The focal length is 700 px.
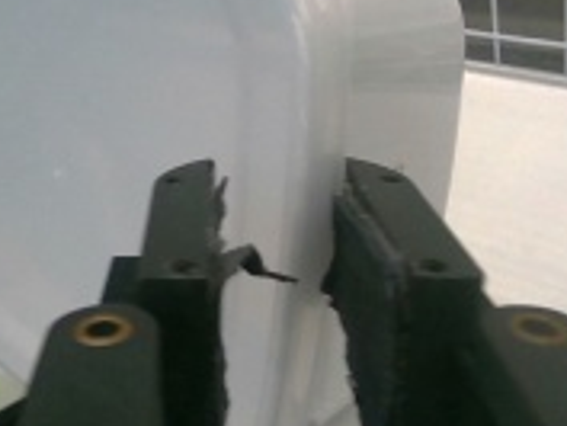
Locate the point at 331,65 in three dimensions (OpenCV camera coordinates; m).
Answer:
(0.007, -0.021, 0.098)

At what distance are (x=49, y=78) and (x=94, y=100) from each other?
15mm

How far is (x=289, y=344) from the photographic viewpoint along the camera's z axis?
4.44 inches

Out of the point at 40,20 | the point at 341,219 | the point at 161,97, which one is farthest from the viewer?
the point at 40,20

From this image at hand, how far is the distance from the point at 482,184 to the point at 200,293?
15.8cm

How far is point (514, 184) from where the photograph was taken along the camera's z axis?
0.212 metres

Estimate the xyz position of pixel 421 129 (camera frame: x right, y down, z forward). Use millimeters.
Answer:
(31, -19, 164)

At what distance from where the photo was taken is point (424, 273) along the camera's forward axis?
0.076 m

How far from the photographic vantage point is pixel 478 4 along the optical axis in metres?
1.827

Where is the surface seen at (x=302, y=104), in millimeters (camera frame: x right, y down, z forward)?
(2, -15, 97)

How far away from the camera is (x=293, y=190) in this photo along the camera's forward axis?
0.100 m

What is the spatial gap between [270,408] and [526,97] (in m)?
0.164

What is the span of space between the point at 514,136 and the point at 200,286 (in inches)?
6.96

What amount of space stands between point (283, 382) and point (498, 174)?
4.94 inches

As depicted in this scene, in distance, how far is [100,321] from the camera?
2.69 inches

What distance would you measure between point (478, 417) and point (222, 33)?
6.6 centimetres

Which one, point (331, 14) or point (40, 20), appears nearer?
point (331, 14)

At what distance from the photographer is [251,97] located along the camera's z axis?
10.5 cm

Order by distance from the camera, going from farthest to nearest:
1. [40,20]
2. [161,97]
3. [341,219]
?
[40,20]
[161,97]
[341,219]

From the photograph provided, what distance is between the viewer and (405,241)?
83 millimetres

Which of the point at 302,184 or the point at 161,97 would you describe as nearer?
the point at 302,184

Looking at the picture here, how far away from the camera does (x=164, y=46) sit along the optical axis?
124 millimetres
